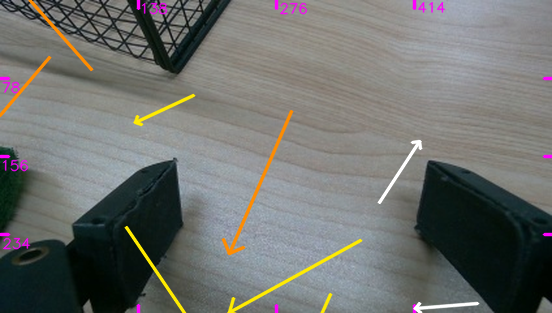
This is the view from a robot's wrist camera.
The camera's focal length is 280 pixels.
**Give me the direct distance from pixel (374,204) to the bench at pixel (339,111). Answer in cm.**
4.2 centimetres

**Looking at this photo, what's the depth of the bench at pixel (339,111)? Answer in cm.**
12.1 centimetres

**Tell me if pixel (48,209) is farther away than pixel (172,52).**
no

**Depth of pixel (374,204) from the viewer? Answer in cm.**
10.1 centimetres

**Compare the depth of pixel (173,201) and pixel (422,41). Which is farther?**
pixel (422,41)

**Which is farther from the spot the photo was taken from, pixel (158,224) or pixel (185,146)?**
pixel (185,146)

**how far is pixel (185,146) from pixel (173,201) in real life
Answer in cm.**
3.7 centimetres

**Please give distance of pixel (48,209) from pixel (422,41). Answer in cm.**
17.7 centimetres

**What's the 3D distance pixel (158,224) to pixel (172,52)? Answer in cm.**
9.6 centimetres

